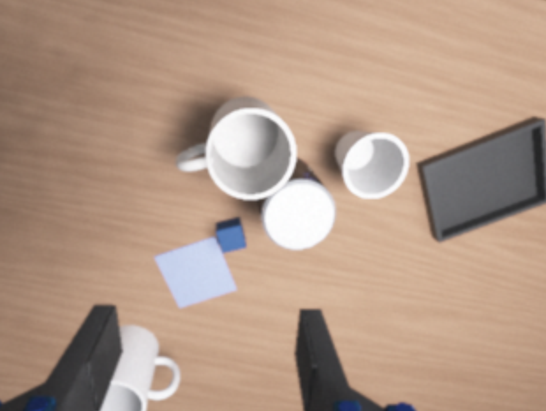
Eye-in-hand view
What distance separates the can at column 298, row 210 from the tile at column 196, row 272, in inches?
7.9 inches

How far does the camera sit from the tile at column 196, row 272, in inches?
20.9 inches

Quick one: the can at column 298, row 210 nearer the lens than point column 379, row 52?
yes

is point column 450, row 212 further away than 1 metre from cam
no

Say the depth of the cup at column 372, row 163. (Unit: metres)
0.494 metres

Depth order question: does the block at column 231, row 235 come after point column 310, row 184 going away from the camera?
yes

